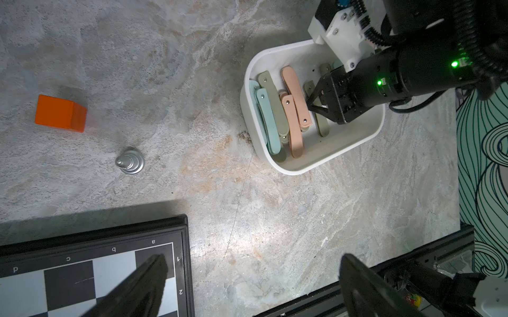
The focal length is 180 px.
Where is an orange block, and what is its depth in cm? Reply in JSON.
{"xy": [60, 112], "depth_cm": 18.7}
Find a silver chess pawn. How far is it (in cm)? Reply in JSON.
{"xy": [129, 162], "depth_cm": 19.9}
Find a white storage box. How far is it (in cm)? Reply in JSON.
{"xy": [316, 162], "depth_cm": 26.0}
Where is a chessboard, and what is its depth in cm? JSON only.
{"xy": [82, 274], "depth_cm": 18.6}
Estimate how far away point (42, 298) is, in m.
0.175
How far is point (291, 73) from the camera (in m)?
0.297
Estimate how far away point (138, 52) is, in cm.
23.7
